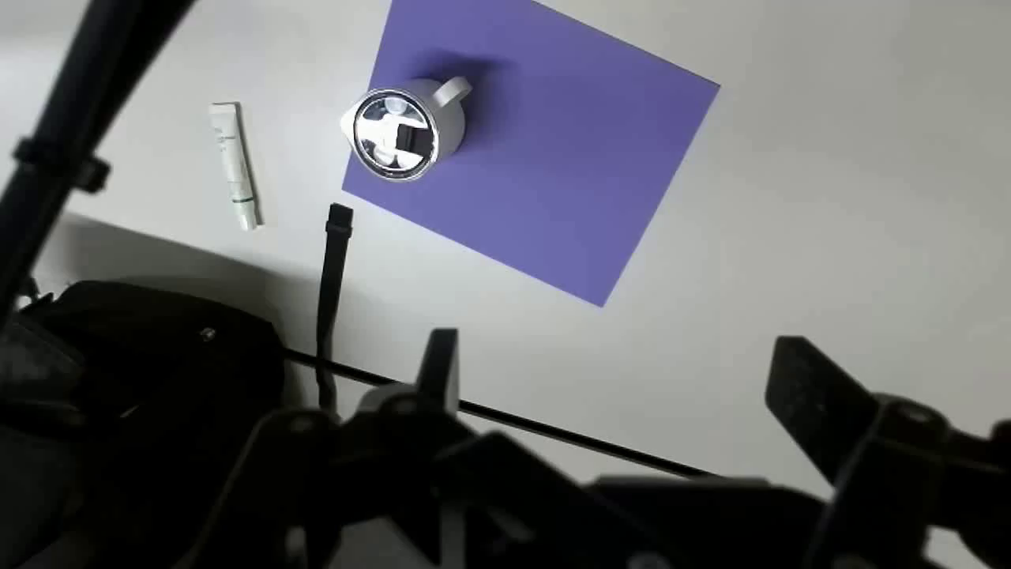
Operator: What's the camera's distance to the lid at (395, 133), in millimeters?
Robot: Its depth is about 529 millimeters.
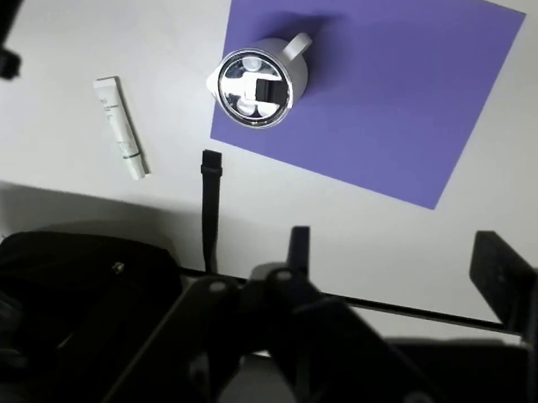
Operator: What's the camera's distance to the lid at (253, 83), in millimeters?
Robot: Its depth is about 440 millimeters.
